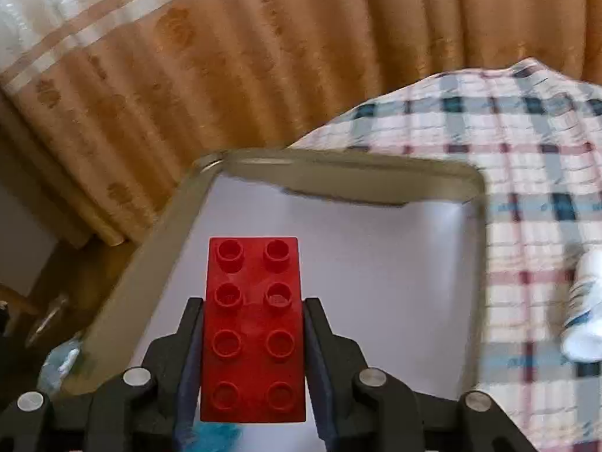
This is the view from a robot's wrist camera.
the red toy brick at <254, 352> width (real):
0.029m
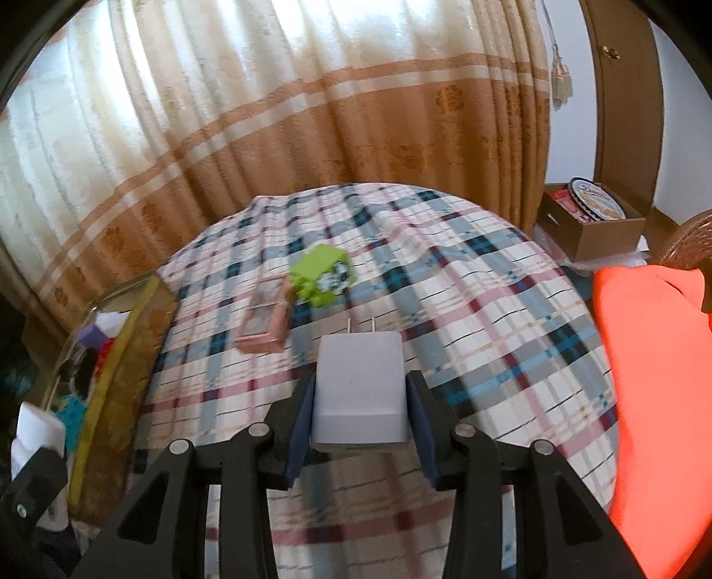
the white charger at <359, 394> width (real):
0.036m
